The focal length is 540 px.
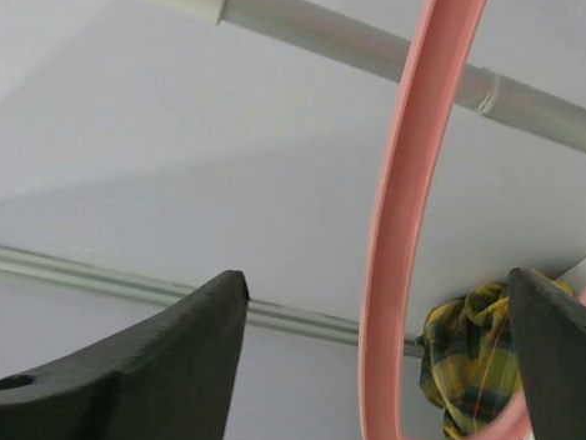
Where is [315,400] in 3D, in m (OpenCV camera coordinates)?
(0.038, 0.286, 0.862)

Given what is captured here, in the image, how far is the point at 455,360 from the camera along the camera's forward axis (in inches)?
26.70

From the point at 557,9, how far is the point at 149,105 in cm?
40.1

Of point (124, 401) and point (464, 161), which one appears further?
point (464, 161)

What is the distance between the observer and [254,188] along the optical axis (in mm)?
666

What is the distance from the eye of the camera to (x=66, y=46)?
53.6 centimetres

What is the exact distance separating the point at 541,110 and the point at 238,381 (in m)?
0.72

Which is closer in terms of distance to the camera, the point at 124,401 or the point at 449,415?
the point at 124,401

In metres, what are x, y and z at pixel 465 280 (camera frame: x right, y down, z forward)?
(0.253, 0.089, 0.763)

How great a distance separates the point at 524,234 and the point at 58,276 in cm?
66.5

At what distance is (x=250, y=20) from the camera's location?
0.695 feet

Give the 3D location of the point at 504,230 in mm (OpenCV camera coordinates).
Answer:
(268, 14, 654)

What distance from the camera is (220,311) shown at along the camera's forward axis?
12.8 cm

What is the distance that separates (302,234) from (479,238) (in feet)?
0.76

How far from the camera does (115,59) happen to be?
53.9cm

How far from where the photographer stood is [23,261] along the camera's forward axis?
850 millimetres

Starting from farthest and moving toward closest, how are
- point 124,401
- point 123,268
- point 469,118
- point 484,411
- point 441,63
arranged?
point 123,268
point 484,411
point 469,118
point 441,63
point 124,401

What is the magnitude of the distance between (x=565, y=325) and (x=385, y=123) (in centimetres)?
46.8

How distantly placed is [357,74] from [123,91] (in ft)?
0.78

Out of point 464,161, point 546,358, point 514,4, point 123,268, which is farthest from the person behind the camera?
point 123,268

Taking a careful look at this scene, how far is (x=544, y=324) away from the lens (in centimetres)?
11.0

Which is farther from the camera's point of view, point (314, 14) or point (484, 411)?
point (484, 411)

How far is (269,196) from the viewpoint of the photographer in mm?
674
